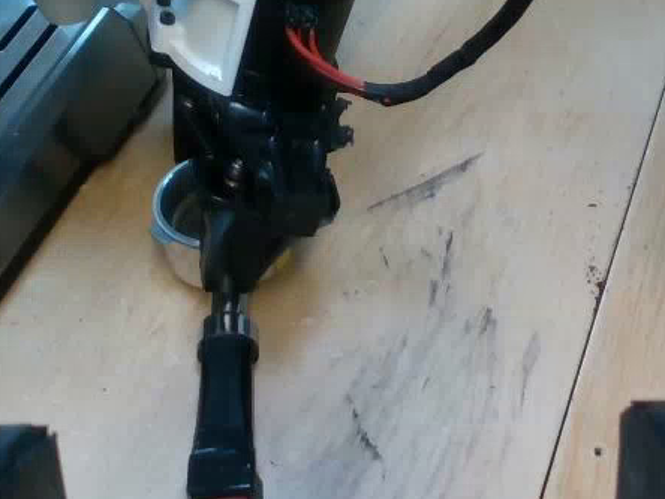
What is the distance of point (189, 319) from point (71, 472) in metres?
0.08

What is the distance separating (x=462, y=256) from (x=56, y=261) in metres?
0.19

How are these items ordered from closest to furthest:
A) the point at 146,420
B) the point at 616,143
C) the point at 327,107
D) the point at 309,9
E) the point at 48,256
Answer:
1. the point at 309,9
2. the point at 327,107
3. the point at 146,420
4. the point at 48,256
5. the point at 616,143

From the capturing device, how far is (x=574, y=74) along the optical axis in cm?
49.7

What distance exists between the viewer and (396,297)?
41.2 cm

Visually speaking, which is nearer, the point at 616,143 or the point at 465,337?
the point at 465,337

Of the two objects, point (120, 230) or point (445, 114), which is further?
point (445, 114)

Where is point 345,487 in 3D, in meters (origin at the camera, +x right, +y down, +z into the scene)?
(0.005, 0.095, 0.360)

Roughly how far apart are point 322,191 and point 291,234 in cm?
2.4

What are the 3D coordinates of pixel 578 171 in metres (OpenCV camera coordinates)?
(0.122, -0.039, 0.457)

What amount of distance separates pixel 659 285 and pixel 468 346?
95 millimetres

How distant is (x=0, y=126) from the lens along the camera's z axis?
1.298ft

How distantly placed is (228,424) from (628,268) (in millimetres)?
200

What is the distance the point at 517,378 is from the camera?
0.39 metres

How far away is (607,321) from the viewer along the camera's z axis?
40.5cm

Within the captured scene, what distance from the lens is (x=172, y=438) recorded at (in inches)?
14.62

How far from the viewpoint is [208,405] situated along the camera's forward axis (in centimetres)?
35.6

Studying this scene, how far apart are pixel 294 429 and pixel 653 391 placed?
152 millimetres

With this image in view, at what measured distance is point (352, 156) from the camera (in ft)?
1.52

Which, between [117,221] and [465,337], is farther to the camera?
[117,221]

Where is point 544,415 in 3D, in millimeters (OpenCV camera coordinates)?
(88, 69, 378)

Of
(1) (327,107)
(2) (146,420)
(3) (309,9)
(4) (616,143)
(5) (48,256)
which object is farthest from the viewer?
(4) (616,143)

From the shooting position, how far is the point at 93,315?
406mm
